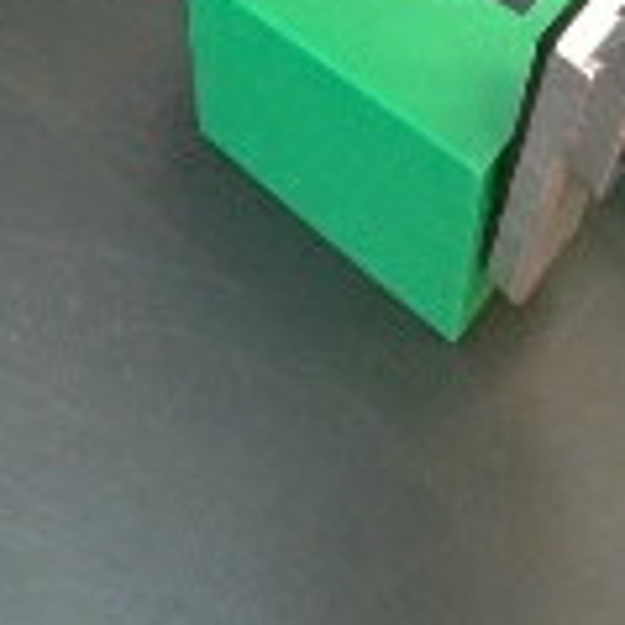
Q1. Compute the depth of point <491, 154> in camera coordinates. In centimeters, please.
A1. From the lens, point <491, 154> is about 11.8 centimeters away.

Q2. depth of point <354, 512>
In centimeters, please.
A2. In this image, the depth of point <354, 512> is roughly 12.4 centimeters.

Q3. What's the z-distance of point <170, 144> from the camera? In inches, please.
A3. Point <170, 144> appears at a camera distance of 6.3 inches.

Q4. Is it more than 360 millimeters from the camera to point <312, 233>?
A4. No

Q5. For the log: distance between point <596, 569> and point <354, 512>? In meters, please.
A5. The segment joining point <596, 569> and point <354, 512> has a length of 0.035 meters.

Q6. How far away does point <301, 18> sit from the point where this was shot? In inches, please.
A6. From the lens, point <301, 18> is about 5.2 inches away.

